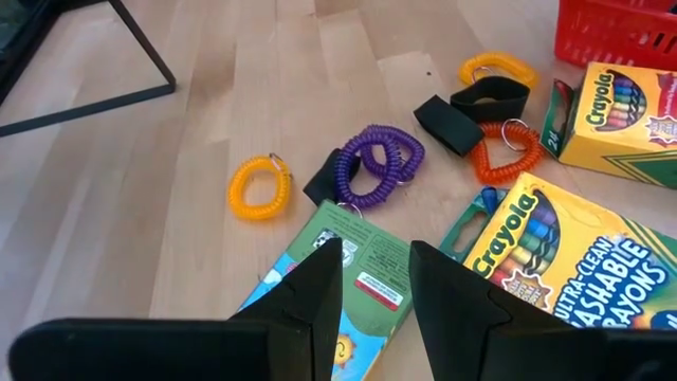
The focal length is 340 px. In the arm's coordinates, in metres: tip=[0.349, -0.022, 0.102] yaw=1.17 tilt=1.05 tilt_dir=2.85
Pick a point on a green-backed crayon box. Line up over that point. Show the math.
Green-backed crayon box: at (354, 280)
Spot straight below the gripper: (391, 328)
Gap right in the picture ≈ -0.016 m
Gap up in the picture ≈ 0.024 m
Picture right, in the arm's axes = (cos(yaw), sin(yaw)) = (cos(1.17), sin(1.17)) = (0.390, 0.921)
Picture up, in the arm's axes = (-sin(yaw), cos(yaw)) = (-0.921, 0.390)
Move = gap right * picture right + gap up * picture up = -0.016 * (0.390, 0.921) + 0.024 * (-0.921, 0.390) = (-0.028, -0.005) m
Goal = tip + move = (0.349, -0.022) + (-0.028, -0.005) = (0.321, -0.027) m
Length of the move = sqrt((-0.028)^2 + (-0.005)^2) = 0.028 m
Lined up before moving (within 0.02 m)? 0.028 >= 0.02, so no
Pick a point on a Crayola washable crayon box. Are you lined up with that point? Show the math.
Crayola washable crayon box: at (572, 264)
Spot straight below the gripper: (391, 328)
Gap right in the picture ≈ 0.089 m
Gap up in the picture ≈ 0.023 m
Picture right, in the arm's axes = (cos(yaw), sin(yaw)) = (cos(1.17), sin(1.17)) = (0.390, 0.921)
Picture up, in the arm's axes = (-sin(yaw), cos(yaw)) = (-0.921, 0.390)
Move = gap right * picture right + gap up * picture up = 0.089 * (0.390, 0.921) + 0.023 * (-0.921, 0.390) = (0.014, 0.091) m
Goal = tip + move = (0.349, -0.022) + (0.014, 0.091) = (0.363, 0.069) m
Length of the move = sqrt(0.014^2 + 0.091^2) = 0.092 m
Lined up (within 0.02 m)? 0.092 >= 0.02, so no
